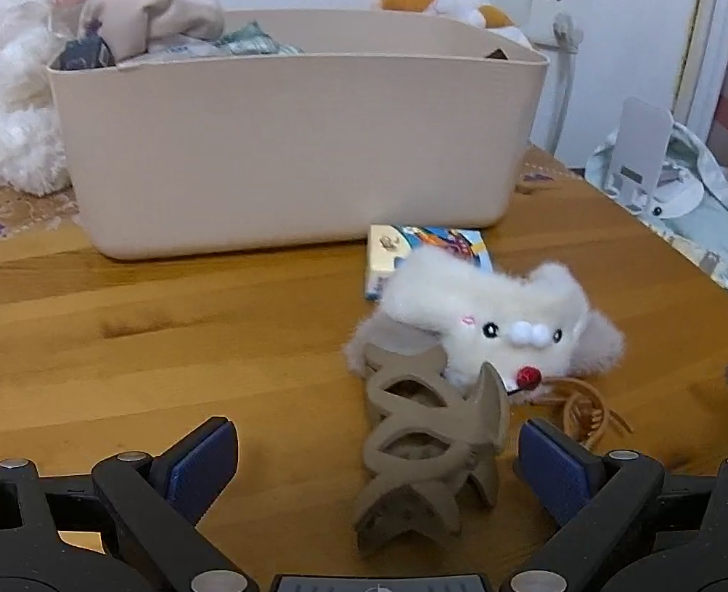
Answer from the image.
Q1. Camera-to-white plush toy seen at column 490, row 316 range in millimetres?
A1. 213 millimeters

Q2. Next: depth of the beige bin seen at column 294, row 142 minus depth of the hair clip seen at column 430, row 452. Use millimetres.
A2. 88 millimeters

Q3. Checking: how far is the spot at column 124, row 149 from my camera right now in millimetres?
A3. 249 millimeters

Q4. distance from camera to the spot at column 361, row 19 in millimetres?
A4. 420 millimeters

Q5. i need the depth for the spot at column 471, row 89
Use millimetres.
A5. 276 millimeters

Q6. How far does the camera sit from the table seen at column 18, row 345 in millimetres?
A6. 238 millimeters

